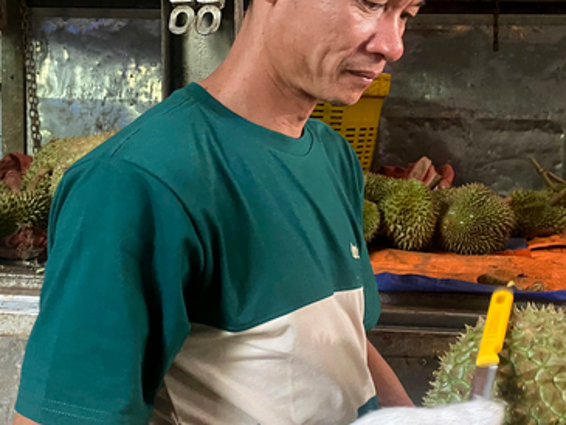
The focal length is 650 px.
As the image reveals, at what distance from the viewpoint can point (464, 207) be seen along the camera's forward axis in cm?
305

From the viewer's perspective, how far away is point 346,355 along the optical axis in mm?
1300

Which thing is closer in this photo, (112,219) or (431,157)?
(112,219)

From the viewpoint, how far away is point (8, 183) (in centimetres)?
317

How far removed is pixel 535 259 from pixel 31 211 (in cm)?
219

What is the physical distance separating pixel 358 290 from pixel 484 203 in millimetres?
1839

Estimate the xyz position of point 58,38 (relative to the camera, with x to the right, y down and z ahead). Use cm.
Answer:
(-231, -182, 704)

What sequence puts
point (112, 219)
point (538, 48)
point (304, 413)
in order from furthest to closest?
point (538, 48) → point (304, 413) → point (112, 219)

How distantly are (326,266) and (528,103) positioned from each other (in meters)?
5.45

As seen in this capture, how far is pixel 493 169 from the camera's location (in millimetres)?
6236

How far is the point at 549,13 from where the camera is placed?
19.5 feet

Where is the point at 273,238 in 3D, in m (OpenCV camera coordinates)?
(-0.01, 0.04, 1.17)

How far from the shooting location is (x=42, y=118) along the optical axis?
7.31 m

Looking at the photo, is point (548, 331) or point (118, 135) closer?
point (118, 135)

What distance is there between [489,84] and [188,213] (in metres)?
5.64

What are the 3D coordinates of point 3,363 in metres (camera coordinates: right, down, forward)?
(-0.91, 0.49, 2.32)

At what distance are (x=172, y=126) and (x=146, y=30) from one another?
602 cm

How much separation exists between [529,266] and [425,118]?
380 centimetres

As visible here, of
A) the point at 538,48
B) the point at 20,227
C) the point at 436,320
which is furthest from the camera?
the point at 538,48

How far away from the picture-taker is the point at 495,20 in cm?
556

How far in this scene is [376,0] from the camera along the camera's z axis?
1155mm

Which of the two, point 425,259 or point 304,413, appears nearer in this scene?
point 304,413

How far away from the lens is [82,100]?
7.14m
